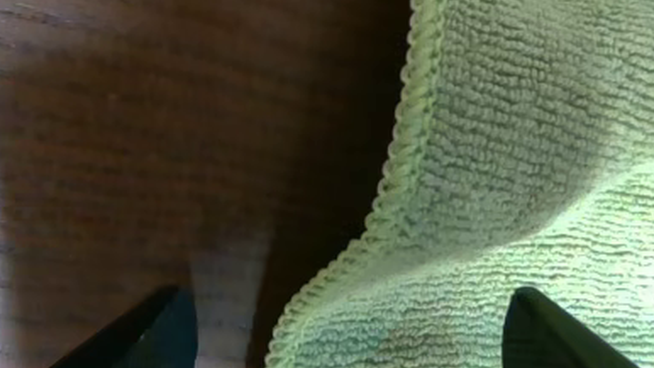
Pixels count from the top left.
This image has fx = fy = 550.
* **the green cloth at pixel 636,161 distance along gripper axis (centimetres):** 2.7
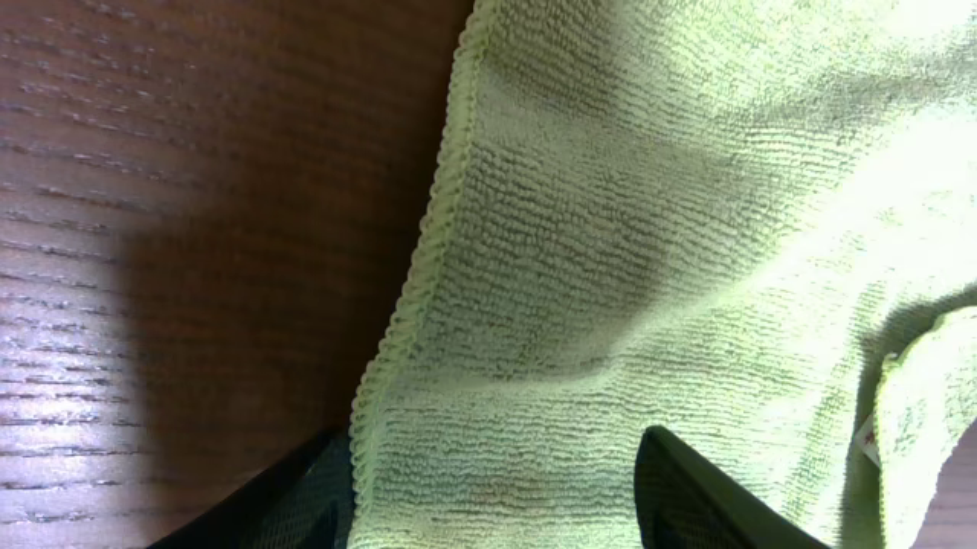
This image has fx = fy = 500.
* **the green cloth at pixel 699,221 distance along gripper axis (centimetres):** 4.8
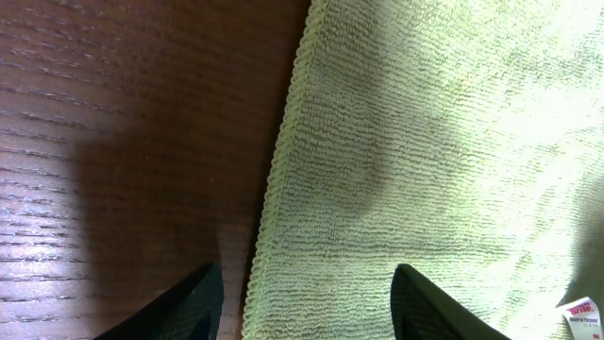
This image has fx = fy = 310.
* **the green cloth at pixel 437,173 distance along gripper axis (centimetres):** 5.1
